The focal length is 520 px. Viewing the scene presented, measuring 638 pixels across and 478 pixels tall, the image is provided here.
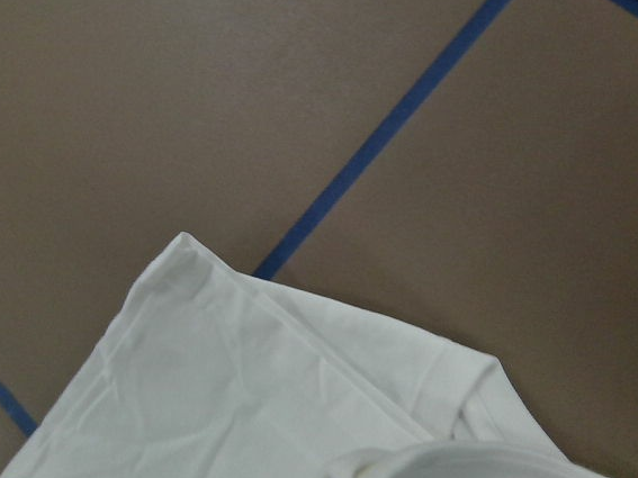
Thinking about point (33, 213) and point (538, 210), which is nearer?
point (538, 210)

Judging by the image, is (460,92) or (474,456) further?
(460,92)

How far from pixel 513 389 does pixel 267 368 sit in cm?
11.5

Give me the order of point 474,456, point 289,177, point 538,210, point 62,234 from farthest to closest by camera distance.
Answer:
1. point 62,234
2. point 289,177
3. point 538,210
4. point 474,456

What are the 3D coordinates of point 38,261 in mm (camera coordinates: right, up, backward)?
(-161, -13, -295)

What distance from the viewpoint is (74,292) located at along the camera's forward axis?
0.943 feet

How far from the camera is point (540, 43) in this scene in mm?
256

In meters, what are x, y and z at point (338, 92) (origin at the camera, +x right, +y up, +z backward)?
(0.010, 0.077, -0.273)

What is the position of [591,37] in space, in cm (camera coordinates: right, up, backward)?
(13.1, 9.7, -25.2)

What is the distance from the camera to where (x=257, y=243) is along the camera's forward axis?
27.0 cm

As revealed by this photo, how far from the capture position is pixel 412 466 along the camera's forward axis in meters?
0.224

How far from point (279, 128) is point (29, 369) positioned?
0.193 metres

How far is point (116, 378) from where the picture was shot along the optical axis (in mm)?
272

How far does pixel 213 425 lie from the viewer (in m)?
0.260

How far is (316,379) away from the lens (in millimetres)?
250

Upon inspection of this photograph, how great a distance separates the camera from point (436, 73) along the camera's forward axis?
0.862 feet

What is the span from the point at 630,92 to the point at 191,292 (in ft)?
0.762

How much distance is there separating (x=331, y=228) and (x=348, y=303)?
3.8cm

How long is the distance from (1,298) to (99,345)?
0.072m

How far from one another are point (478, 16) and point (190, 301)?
205mm

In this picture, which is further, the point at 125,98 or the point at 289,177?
the point at 125,98

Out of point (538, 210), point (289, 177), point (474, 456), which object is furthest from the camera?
point (289, 177)

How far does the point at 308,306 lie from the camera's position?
10.08 inches
